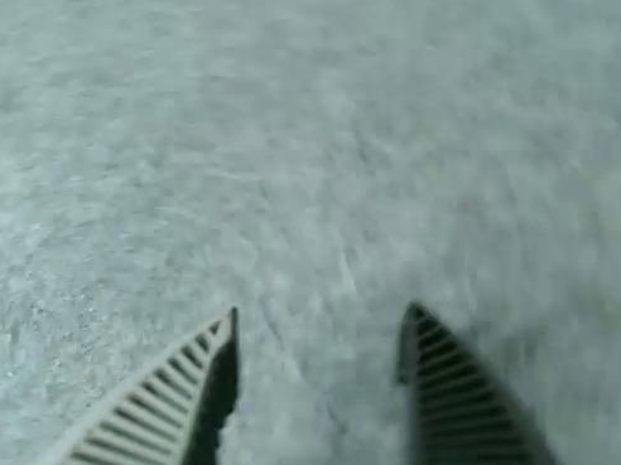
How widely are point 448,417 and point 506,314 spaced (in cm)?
12.9

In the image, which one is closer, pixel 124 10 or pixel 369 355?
pixel 369 355

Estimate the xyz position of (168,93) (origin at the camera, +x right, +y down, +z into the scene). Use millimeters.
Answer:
(-67, -65, 267)

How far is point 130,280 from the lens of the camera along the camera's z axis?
0.23 metres

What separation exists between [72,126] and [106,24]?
0.06 metres

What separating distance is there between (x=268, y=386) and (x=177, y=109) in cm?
13.5

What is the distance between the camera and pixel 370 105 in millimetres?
258

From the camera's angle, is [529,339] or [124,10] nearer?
[529,339]

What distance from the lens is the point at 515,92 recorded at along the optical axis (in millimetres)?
256

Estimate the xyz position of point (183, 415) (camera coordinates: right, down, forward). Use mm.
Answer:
(-21, 31, 95)

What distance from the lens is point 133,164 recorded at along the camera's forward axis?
0.25 metres

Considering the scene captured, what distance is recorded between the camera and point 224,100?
0.26 meters

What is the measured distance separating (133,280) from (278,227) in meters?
0.06

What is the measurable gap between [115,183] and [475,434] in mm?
199

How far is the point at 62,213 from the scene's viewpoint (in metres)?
0.24

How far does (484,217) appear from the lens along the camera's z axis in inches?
9.11

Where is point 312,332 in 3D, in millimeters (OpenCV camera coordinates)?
(1, 38, 215)

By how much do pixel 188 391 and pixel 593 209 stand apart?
191 mm

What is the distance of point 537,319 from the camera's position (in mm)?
213

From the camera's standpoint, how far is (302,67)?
0.27 m
